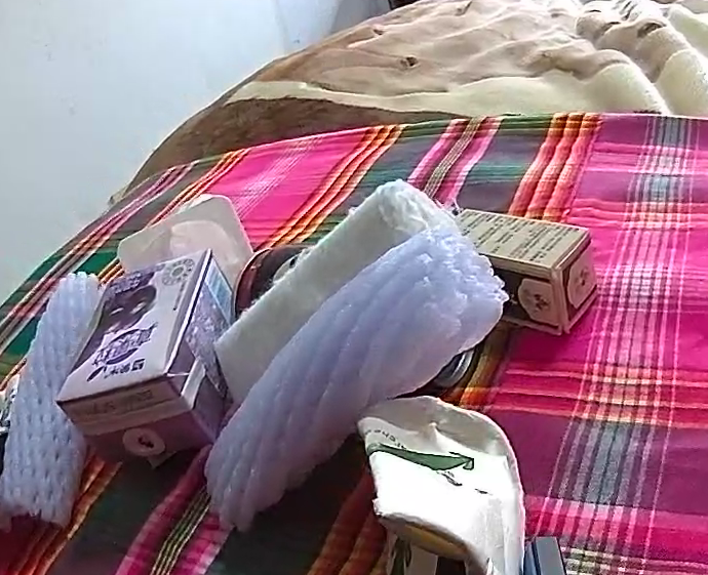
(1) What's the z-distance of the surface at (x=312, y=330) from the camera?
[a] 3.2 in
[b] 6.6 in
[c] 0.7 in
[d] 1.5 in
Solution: b
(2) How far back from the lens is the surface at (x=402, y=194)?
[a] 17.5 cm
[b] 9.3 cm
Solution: a
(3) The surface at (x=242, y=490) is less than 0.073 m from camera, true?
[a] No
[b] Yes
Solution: a
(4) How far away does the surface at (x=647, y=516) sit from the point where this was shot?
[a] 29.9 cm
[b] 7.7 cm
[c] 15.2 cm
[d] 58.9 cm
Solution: c
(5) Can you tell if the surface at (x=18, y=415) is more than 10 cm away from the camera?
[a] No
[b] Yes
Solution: b
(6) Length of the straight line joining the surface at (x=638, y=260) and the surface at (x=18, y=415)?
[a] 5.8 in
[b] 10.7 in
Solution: b
